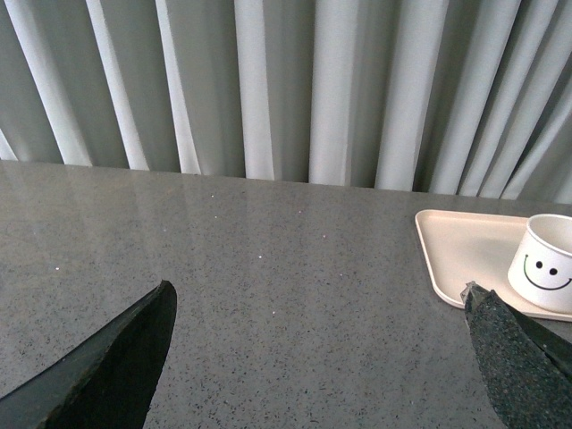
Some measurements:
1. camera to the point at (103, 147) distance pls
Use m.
approximately 0.778 m
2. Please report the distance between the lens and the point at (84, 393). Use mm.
approximately 62 mm
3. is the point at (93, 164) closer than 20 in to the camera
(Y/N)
N
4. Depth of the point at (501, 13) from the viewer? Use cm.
approximately 49.5 cm
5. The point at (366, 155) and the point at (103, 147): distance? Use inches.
approximately 22.3 in
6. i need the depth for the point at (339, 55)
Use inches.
approximately 22.3 in
